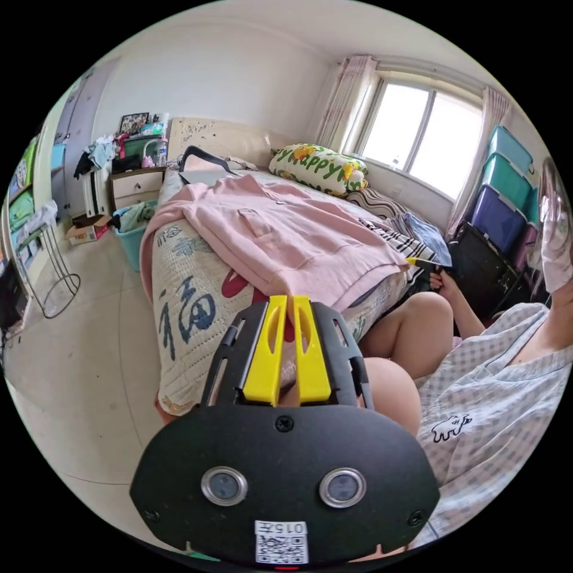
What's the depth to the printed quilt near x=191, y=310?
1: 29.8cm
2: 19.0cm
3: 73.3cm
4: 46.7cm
2
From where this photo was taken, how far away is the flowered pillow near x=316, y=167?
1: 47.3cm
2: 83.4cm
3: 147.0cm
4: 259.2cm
3
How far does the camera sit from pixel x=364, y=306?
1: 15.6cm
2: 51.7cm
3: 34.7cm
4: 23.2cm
3
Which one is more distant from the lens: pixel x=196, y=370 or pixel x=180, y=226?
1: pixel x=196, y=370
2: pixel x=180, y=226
2
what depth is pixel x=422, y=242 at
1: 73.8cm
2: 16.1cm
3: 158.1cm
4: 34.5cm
1
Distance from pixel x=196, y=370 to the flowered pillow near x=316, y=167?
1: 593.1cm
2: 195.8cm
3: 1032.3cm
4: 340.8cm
2
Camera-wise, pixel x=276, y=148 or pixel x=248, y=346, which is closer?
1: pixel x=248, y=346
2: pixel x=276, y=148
1
